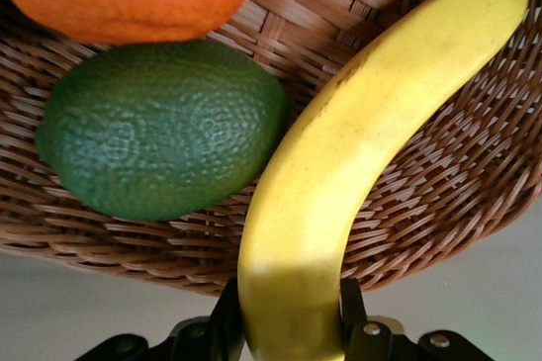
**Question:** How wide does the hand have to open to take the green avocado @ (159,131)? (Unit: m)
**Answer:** I'd estimate 0.06 m.

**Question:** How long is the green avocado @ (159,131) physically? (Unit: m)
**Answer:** That's around 0.09 m.

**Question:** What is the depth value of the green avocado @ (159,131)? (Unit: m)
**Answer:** 0.12 m from the camera.

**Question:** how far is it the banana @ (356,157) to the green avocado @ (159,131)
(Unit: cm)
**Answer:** Somewhere around 6 cm.

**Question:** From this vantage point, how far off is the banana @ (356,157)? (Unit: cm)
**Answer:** About 13 cm from the camera.

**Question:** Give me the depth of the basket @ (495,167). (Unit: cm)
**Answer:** Approximately 17 cm.

